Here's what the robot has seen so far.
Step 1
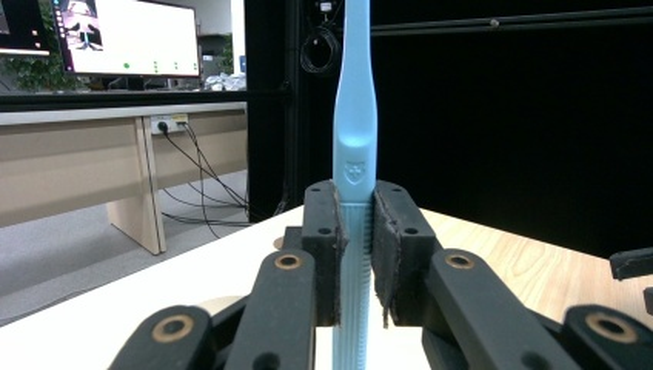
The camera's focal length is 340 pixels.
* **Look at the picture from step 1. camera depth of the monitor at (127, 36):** 60.3 inches
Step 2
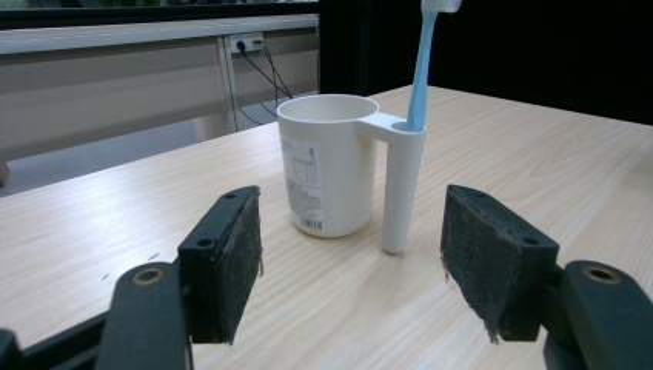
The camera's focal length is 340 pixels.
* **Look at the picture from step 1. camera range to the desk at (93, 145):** 51.2 inches
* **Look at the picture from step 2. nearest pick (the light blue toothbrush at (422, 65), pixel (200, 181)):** the light blue toothbrush at (422, 65)
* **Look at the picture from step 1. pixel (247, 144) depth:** 57.4 inches
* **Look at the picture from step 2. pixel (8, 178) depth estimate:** 49.6 inches
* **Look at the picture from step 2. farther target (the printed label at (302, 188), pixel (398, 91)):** pixel (398, 91)
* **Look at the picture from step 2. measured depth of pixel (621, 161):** 14.9 inches
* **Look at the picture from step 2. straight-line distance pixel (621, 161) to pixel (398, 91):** 15.4 inches
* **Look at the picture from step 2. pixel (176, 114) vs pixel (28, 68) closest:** pixel (28, 68)
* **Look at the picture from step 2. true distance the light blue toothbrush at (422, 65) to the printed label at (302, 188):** 4.5 inches
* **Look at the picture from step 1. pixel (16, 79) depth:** 123.9 inches
